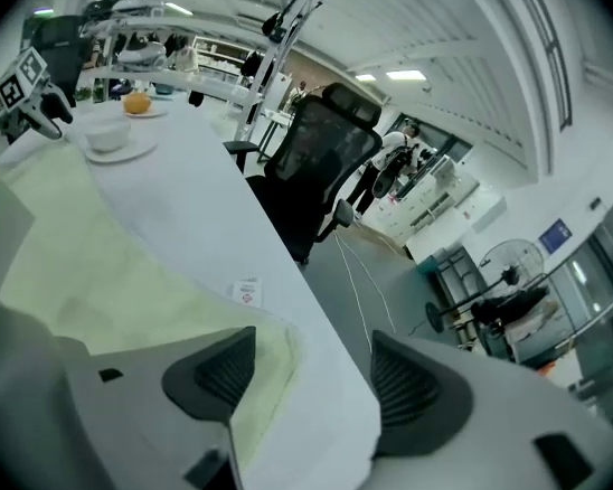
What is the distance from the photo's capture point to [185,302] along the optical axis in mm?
150

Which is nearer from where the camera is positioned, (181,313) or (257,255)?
(181,313)

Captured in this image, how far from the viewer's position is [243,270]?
209 millimetres

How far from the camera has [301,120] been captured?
2.779 feet

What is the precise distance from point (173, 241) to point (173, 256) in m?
0.024

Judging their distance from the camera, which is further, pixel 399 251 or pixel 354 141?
pixel 399 251

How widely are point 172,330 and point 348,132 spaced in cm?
106.2

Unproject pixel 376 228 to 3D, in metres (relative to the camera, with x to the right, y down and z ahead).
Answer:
(1.277, -0.303, 2.941)

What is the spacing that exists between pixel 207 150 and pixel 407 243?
3.055 metres

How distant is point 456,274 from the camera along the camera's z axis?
80.00 inches

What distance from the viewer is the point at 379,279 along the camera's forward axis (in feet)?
5.526

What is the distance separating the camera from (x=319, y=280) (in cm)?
130.8

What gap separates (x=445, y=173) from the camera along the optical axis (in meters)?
2.254

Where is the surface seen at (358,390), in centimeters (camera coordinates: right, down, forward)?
(6.5, 18.5, 16.6)

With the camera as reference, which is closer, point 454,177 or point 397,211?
point 454,177

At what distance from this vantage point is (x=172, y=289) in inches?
5.97

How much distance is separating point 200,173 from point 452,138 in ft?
15.777

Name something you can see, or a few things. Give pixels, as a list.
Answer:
- towel (98, 271)
